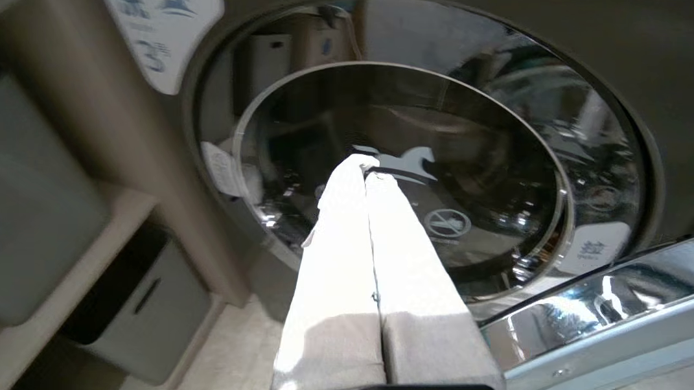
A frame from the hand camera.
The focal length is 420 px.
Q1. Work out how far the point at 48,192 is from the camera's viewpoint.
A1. 61.5 cm

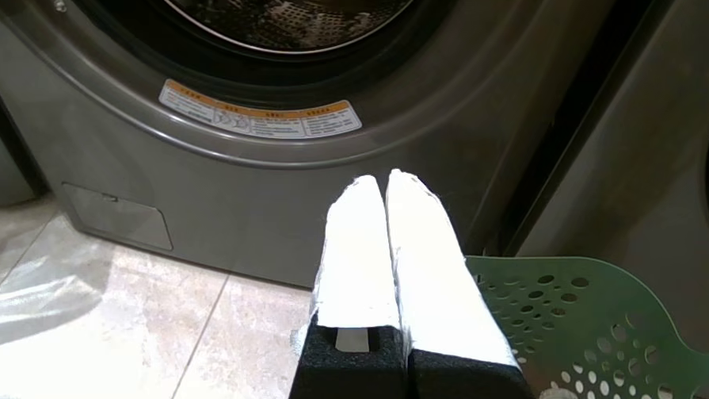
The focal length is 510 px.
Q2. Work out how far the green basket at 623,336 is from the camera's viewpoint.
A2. 58.2 cm

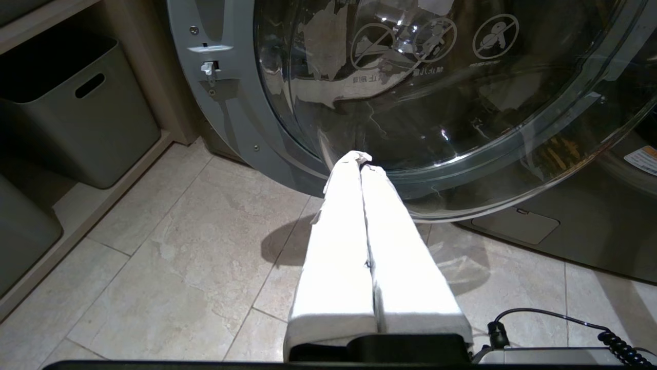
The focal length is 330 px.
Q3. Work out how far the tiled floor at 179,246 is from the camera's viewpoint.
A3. 87.4 cm

